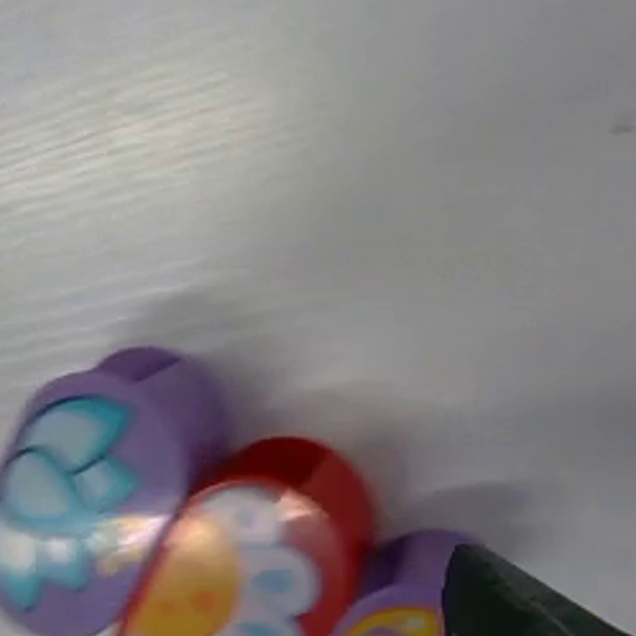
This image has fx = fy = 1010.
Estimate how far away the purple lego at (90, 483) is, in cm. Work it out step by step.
Real span ~ 6.7 cm
Edges: (5, 613), (175, 355)
Span in pixels = sqrt((175 - 5)**2 + (613 - 355)**2) = 309 px
Depth = focal length * real span / span in pixels = 1010 * 6.7 / 309 = 21.9 cm
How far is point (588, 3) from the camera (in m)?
0.181
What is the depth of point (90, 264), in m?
0.224
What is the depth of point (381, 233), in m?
0.203
